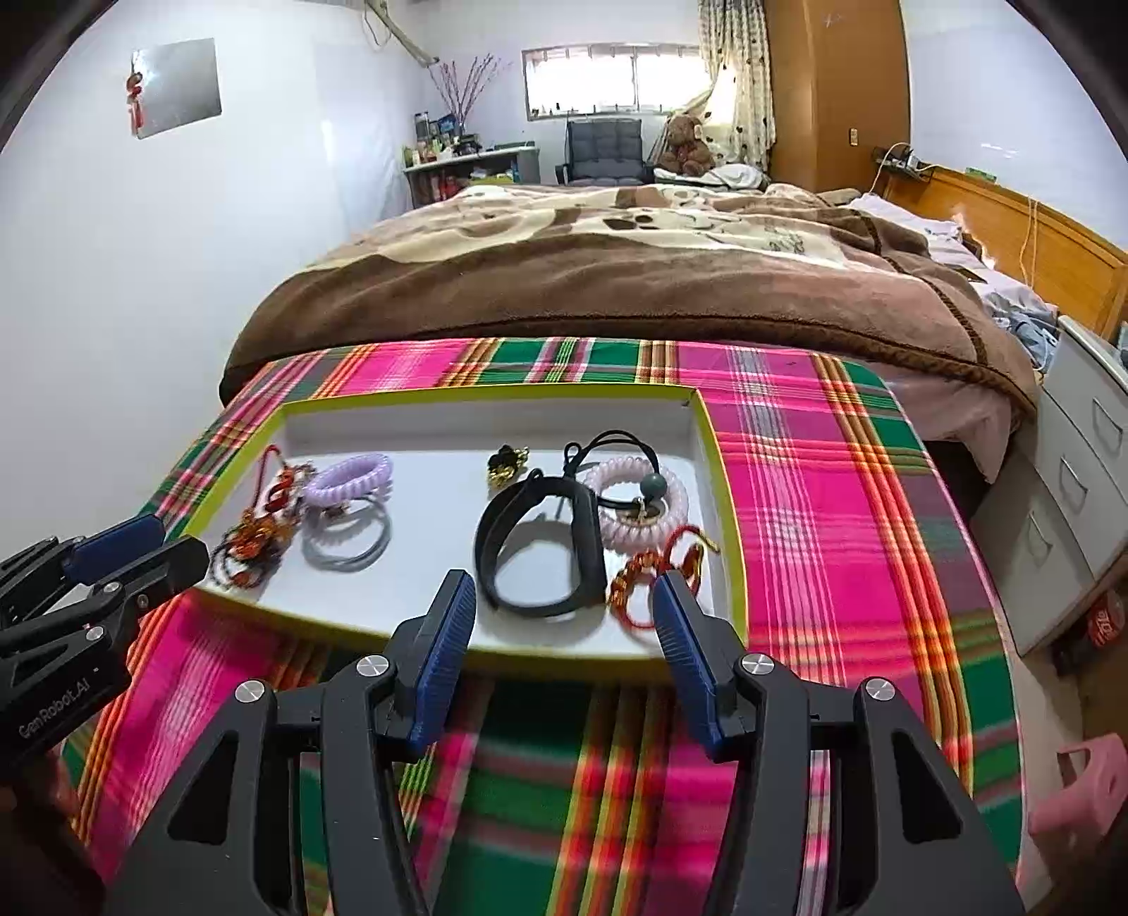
Input: How broad is the black wristband seen at (x=515, y=500)? Use meters.
Output: 0.054 m
Input: Would you say the brown blanket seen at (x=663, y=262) or the plaid cloth is farther from the camera?
Output: the brown blanket
Input: Which would the camera see as farther away: the black wristband seen at (x=515, y=500) or the white tray?
Output: the white tray
